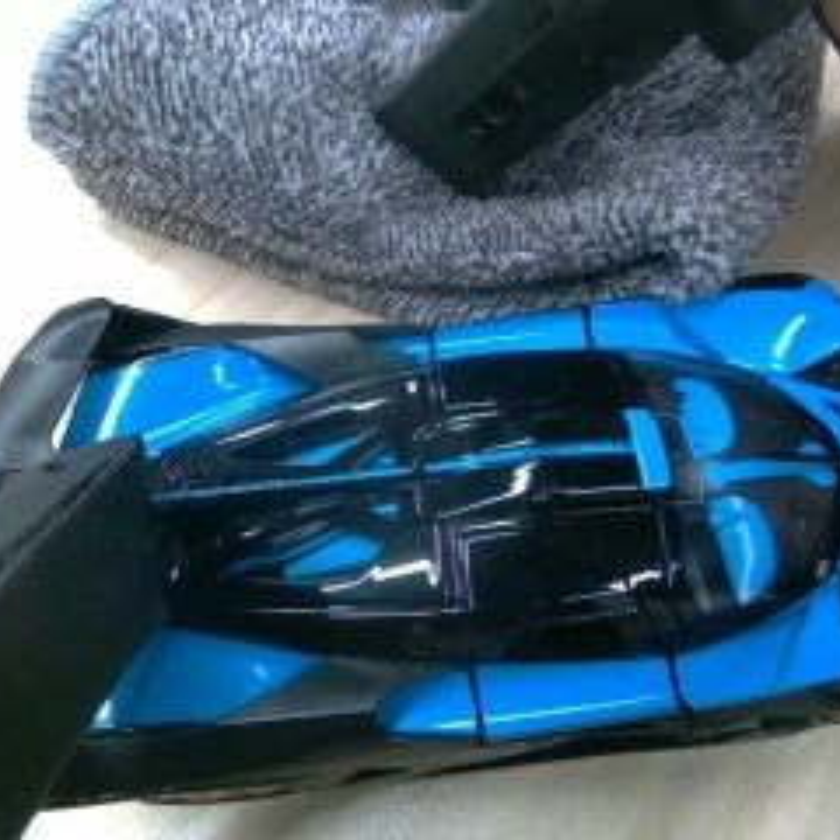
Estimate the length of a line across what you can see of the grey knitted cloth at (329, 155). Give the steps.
Actual size ~ 13.9 cm
Edge pixels: (35, 138), (797, 182)
Size in the image = sqrt((797 - 35)**2 + (182 - 138)**2) = 763 px
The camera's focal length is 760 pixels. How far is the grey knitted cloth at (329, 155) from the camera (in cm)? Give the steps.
Depth = focal length * actual size / size in the image = 760 * 13.9 / 763 = 13.8 cm
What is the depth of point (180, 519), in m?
0.095
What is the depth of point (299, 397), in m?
0.107
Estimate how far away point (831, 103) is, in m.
0.179
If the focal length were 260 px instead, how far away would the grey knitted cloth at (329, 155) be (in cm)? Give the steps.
Depth = focal length * actual size / size in the image = 260 * 13.9 / 763 = 4.7 cm
